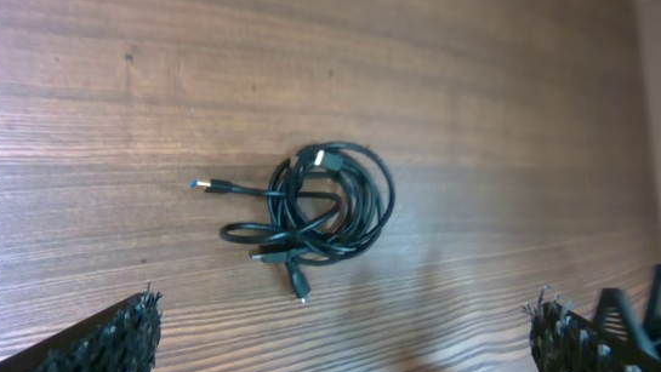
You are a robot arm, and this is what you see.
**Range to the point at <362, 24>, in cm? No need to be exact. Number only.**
45

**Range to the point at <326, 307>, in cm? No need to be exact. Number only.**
40

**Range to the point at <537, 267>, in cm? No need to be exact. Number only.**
57

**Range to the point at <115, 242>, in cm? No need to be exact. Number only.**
32

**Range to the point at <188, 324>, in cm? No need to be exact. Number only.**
34

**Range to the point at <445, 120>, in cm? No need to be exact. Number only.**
50

